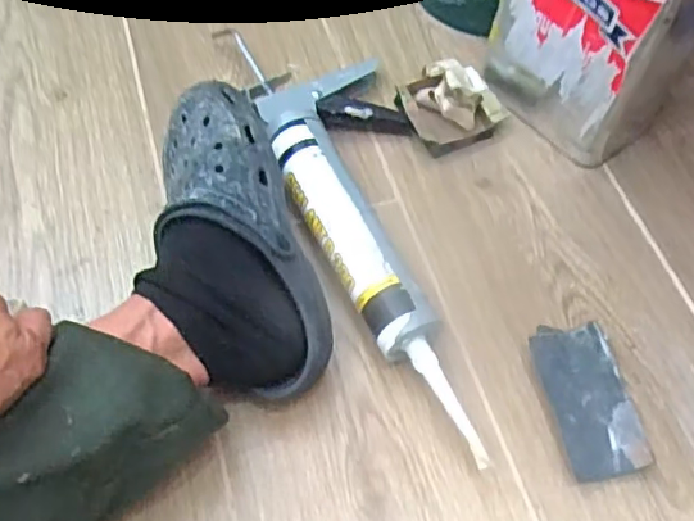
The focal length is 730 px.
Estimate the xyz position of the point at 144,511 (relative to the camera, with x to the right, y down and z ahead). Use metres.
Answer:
(-0.140, 0.173, 0.503)

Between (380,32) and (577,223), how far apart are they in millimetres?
297

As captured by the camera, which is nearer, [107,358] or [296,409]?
[107,358]

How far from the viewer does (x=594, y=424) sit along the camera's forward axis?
1.789 ft

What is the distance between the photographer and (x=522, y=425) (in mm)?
552

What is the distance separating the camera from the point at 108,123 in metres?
0.69

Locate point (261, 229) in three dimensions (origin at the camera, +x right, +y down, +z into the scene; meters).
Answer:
(-0.061, -0.022, 0.517)

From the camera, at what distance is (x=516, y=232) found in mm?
643

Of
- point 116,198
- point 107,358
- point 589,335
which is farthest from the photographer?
point 116,198

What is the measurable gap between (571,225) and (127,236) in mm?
387

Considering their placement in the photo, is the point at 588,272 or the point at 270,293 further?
the point at 588,272

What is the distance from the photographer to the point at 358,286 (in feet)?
1.84

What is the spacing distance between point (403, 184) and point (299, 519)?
308 millimetres

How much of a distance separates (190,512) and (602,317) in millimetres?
354

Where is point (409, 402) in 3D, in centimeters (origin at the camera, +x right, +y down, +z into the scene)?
(4.8, 10.8, 55.8)

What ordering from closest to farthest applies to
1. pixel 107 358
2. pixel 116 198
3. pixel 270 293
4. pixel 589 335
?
pixel 107 358 → pixel 270 293 → pixel 589 335 → pixel 116 198

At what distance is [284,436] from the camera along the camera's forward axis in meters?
0.54

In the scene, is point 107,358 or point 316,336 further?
point 316,336

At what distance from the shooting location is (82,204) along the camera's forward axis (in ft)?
2.10

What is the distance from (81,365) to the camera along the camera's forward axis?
1.364ft

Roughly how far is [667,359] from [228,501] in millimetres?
357

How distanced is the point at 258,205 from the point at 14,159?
0.27 metres

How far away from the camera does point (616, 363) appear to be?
57.1 cm
